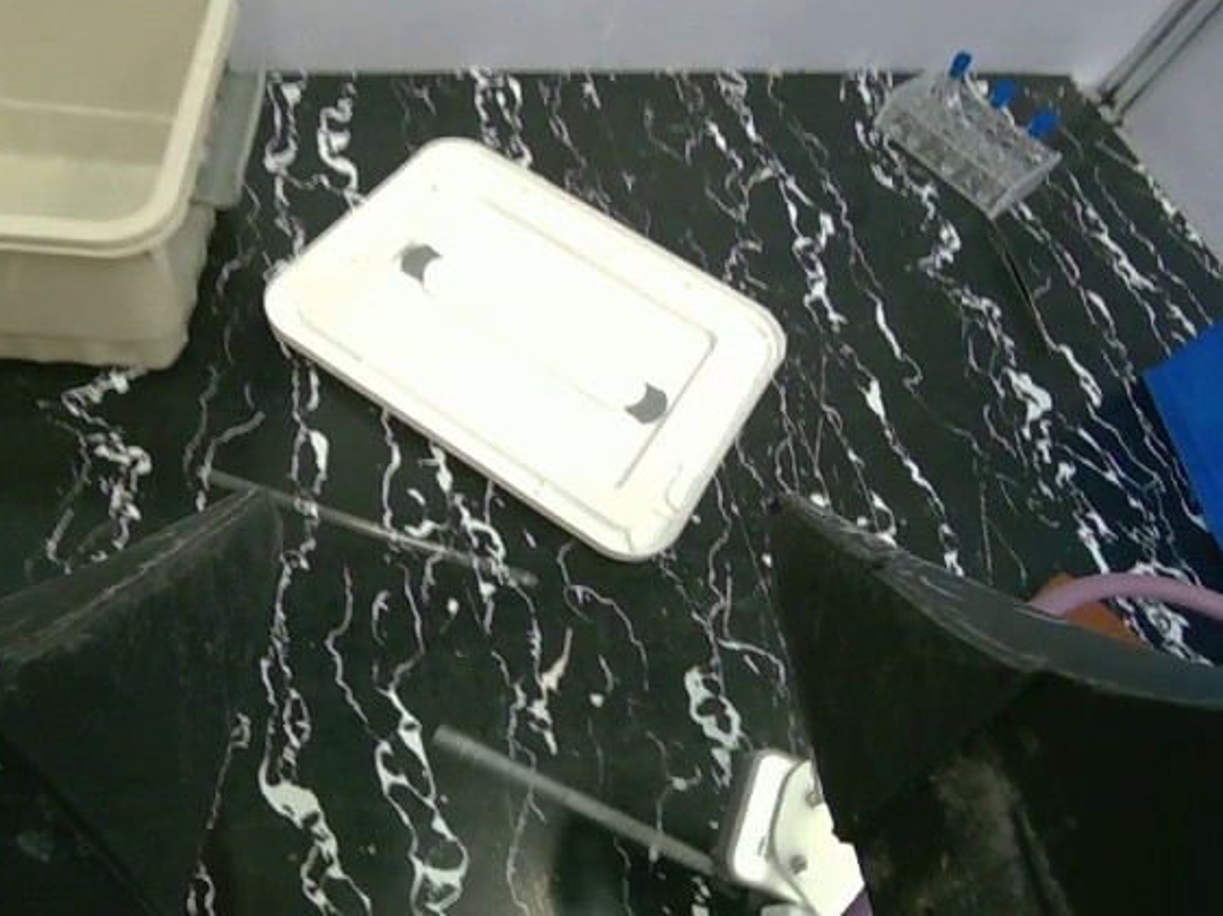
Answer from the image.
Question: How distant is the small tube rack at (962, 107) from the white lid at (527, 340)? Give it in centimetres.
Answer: 47.4

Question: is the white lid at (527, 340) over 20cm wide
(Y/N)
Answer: Y

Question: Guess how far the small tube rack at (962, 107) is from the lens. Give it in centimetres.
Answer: 73.5

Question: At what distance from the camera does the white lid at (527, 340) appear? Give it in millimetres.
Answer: 555

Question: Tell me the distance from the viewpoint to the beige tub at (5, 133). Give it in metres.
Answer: 0.560

